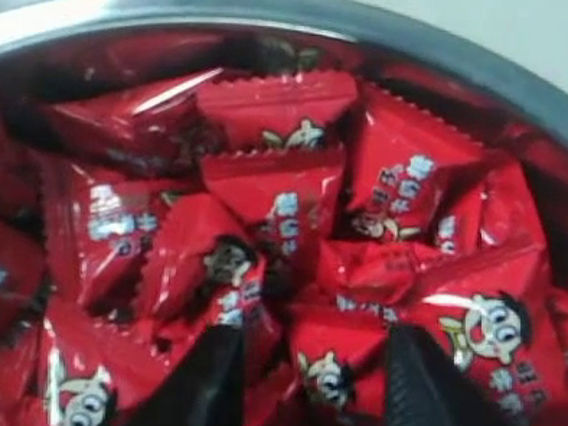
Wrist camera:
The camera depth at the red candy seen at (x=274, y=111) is 5.3 in.
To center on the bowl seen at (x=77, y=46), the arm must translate left.
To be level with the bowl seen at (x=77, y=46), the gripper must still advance 1.5 in.
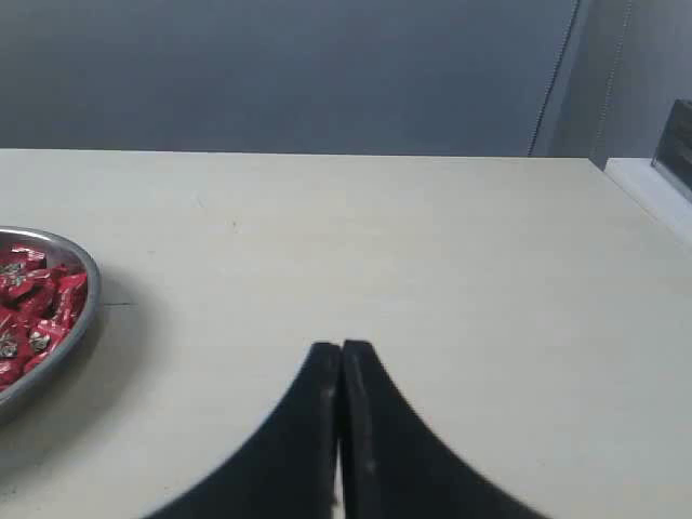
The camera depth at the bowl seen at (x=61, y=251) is 16.5 in.
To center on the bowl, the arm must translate left.
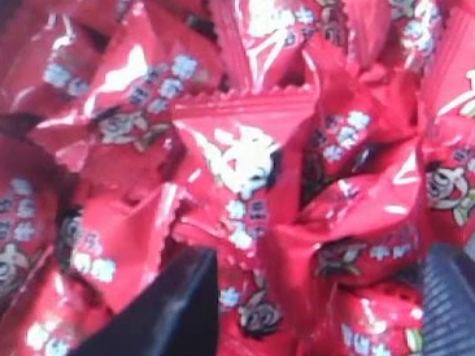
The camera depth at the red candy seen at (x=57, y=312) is 5.3 in.
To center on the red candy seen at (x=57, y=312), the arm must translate left.
